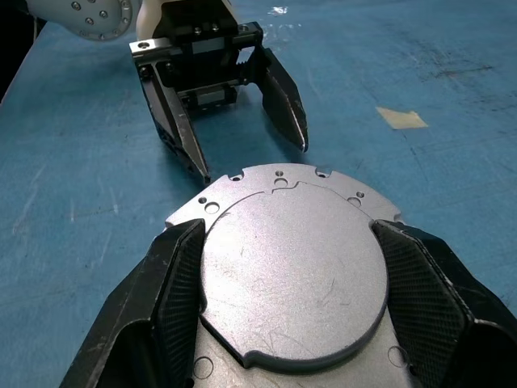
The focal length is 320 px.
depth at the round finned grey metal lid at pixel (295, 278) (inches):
3
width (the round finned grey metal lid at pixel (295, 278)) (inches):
2
